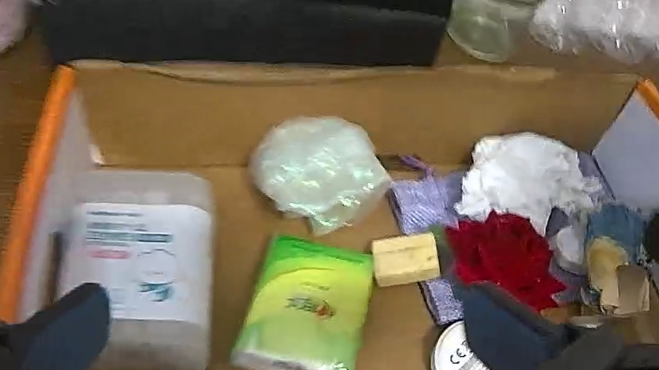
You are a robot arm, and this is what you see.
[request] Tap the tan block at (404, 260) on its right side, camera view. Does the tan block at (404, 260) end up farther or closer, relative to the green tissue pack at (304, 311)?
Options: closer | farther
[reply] closer
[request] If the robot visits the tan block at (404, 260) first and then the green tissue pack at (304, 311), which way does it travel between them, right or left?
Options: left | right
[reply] left
